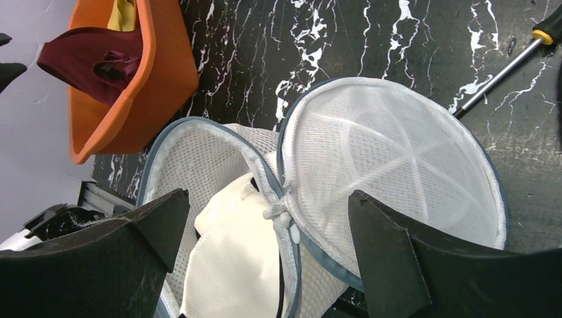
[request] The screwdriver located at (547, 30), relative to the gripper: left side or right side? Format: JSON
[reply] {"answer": "right"}
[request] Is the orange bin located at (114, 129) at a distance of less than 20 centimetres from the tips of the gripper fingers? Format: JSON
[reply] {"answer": false}
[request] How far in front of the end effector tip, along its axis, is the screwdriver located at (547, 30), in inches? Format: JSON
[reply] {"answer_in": 4.1}
